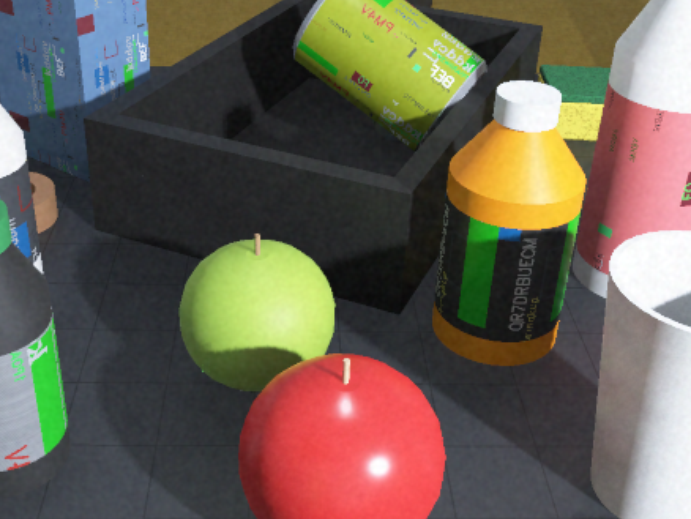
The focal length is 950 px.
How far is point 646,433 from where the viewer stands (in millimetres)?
369

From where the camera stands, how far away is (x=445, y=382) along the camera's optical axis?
1.549 ft

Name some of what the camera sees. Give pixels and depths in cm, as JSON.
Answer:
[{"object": "bottle", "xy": [508, 232], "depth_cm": 44.4}, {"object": "can", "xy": [385, 56], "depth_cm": 58.5}]

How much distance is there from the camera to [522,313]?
0.468m

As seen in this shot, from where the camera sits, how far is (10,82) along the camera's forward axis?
2.080 ft

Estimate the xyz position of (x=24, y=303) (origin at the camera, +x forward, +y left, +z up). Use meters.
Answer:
(0.360, 0.123, -0.017)

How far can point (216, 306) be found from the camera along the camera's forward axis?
1.383 ft

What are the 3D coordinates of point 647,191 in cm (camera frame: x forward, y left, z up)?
(50.0, -15.8, 3.6)

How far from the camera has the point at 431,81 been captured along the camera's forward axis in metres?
0.583

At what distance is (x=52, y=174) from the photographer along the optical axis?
2.097ft

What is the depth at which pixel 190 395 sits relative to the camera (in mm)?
455
